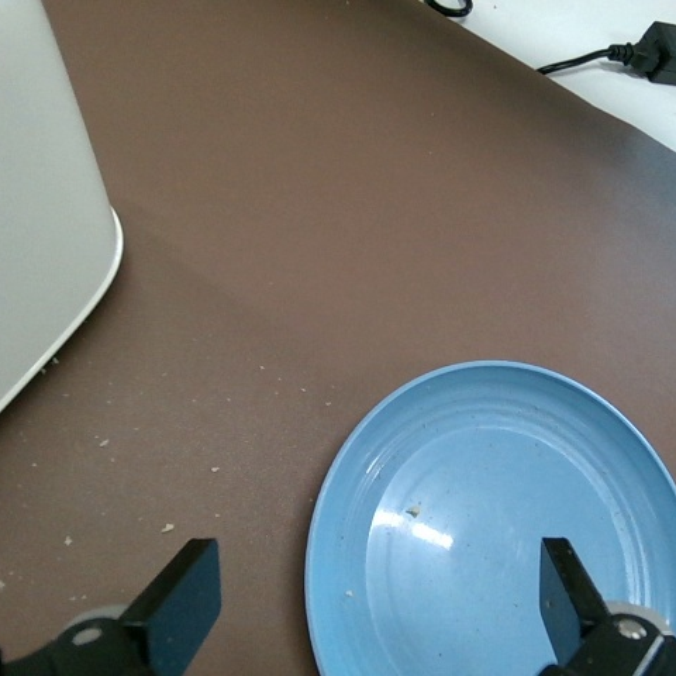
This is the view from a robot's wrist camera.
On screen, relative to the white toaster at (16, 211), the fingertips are lower.
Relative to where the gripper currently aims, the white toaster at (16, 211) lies 11.4 cm to the left and 10.2 cm up.
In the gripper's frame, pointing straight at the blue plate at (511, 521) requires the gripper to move down.
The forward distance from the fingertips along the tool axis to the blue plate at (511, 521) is 10.8 cm.
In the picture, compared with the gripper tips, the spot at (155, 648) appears lower.
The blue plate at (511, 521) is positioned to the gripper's right.
